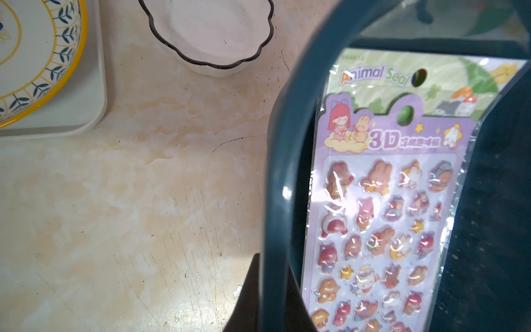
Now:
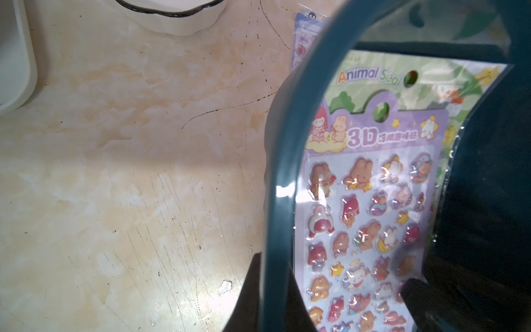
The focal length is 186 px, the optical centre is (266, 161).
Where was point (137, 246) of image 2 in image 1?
[170, 250]
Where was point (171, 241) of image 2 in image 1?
[197, 247]
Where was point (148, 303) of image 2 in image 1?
[174, 301]
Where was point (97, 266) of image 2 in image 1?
[136, 265]
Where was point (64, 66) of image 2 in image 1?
[125, 97]
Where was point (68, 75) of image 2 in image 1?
[128, 104]
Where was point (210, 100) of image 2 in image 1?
[237, 130]
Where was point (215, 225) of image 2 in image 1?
[234, 236]
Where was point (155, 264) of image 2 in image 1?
[182, 266]
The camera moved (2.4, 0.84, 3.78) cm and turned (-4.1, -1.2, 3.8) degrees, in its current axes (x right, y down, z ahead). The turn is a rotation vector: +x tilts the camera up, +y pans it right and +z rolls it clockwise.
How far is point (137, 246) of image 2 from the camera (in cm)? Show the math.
Match in image 1: (170, 250)
Lens distortion: small, but non-square pixels can throw off triangulation
Depth ≈ 16.9 cm
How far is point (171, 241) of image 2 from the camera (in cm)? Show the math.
Match in image 1: (197, 247)
Lens distortion: small
Corrected for the turn = (197, 247) rotated by (4.1, 1.2, -3.8) degrees = (209, 235)
Parallax in x = 209 - 171 = 38 px
Pixels from centre = 209 - 266 = -57 px
Depth = (focal length · move right - pixels from centre · move ahead) / parallax = (186 · 2.4 - (-57) · 3.78) / 38 = (446.4 - (-215.46)) / 38 = 661.86 / 38 = 17.4 cm
